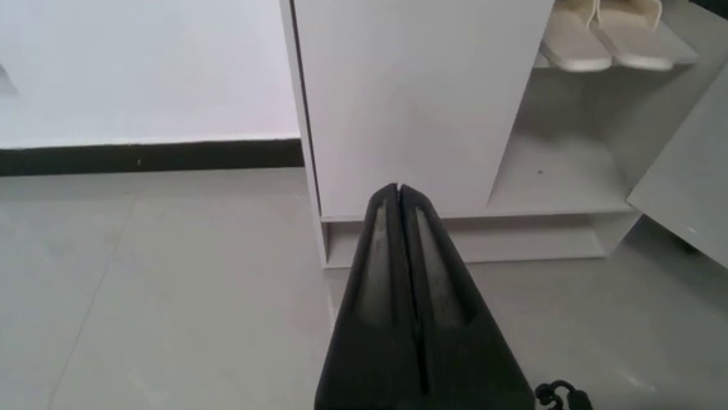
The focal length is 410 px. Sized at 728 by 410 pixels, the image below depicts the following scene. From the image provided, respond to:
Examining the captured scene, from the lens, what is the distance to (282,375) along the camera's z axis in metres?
0.62

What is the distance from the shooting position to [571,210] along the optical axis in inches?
25.38

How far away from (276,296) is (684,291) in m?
0.73

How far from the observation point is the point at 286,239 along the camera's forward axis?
2.547 ft

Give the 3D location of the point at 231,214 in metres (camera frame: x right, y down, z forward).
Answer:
(-0.262, 0.019, 0.810)

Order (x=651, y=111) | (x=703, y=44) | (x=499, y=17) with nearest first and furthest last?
(x=499, y=17)
(x=703, y=44)
(x=651, y=111)

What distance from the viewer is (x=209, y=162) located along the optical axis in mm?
870

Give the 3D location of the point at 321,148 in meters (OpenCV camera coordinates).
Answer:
(-0.054, -0.070, 0.518)

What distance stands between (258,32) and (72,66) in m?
0.34

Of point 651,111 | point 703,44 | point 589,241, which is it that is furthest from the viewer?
point 589,241

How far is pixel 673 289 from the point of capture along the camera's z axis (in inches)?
28.60

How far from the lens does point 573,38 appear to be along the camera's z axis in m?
0.53

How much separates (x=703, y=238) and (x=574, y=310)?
0.22 m

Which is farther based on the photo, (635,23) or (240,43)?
(240,43)

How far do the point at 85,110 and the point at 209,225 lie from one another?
1.039 feet

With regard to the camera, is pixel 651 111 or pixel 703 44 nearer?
pixel 703 44

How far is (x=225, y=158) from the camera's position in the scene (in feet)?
2.84

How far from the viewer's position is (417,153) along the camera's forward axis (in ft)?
1.76

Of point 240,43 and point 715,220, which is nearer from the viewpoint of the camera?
point 715,220

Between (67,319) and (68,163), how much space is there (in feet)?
1.15

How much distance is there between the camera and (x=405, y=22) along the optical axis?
407 millimetres

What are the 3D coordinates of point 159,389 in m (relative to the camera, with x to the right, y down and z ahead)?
(-0.306, 0.275, 0.601)

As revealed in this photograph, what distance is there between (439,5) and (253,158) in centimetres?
57.0
